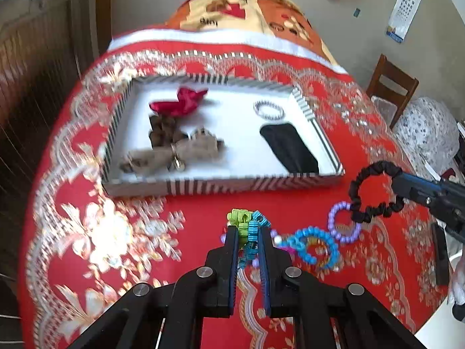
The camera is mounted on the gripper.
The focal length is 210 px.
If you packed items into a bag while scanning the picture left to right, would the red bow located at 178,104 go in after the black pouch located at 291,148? no
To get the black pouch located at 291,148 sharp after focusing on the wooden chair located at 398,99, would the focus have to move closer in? yes
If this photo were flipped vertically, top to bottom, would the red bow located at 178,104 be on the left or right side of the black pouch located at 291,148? left
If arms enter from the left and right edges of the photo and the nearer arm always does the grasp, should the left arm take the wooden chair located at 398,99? no
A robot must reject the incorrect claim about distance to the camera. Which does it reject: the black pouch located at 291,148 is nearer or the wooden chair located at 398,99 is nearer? the wooden chair is nearer
